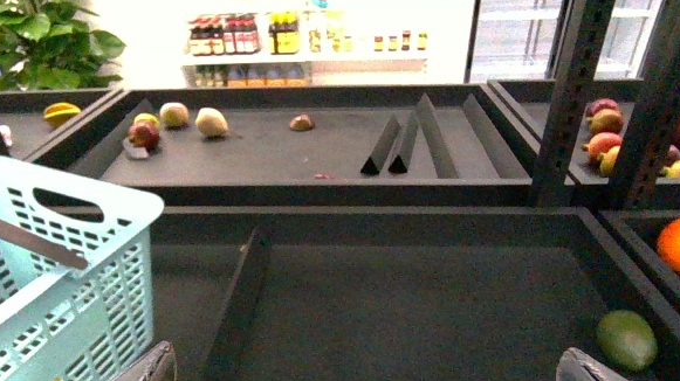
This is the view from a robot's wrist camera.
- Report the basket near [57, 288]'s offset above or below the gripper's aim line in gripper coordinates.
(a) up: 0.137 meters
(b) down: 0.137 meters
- b
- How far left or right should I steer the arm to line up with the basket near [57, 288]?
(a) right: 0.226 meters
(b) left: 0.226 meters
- b
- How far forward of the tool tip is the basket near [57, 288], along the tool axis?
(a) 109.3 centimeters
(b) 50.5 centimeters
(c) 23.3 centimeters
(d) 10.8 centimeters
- c
